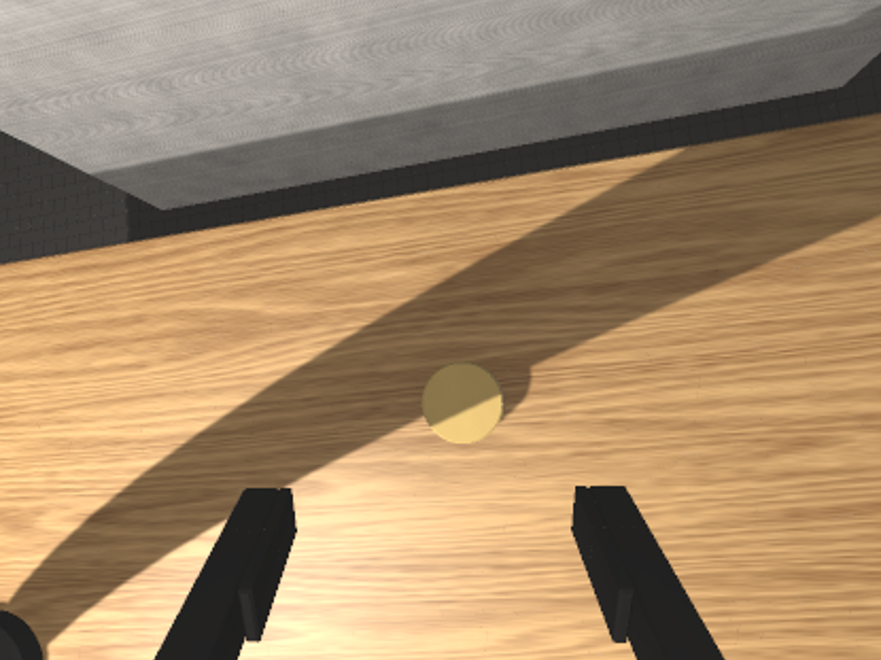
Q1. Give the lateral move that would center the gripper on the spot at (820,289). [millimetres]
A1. right: 250

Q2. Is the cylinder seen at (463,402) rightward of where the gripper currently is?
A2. Yes

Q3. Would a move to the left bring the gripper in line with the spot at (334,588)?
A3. Yes

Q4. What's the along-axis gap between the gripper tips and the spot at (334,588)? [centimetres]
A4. 21.3

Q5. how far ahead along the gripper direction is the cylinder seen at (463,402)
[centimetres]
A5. 22.7

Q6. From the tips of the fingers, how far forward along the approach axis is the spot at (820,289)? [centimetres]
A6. 25.3

